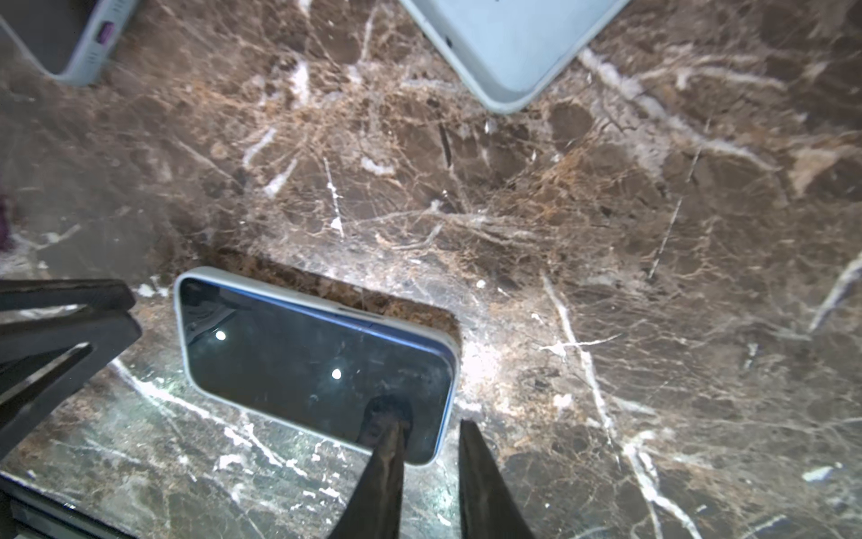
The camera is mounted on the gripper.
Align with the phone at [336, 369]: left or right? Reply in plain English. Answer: Measured against the claw, the phone at [336, 369] lies left.
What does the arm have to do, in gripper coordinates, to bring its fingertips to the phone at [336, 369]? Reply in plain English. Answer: The hand-frame displacement from the fingertips to the phone at [336, 369] is 46 mm to the left, 24 mm down and 53 mm forward.
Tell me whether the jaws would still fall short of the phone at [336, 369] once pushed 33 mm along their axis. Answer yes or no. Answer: yes
